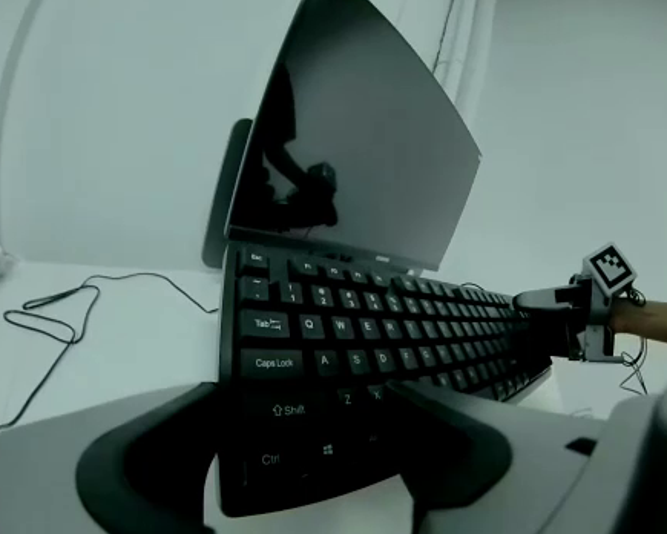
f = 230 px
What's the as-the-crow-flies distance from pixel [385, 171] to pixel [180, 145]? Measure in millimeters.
351 mm
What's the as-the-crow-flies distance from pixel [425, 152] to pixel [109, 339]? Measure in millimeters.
556 mm
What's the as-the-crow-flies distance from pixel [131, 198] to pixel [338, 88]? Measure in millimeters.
364 mm
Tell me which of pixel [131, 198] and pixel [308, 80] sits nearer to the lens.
pixel [308, 80]
